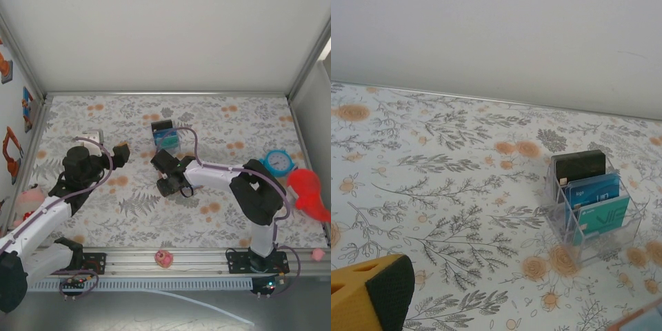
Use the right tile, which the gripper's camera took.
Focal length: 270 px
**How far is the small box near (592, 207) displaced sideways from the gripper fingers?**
Right by 6.2 centimetres.

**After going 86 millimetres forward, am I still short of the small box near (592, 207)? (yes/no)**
Yes.

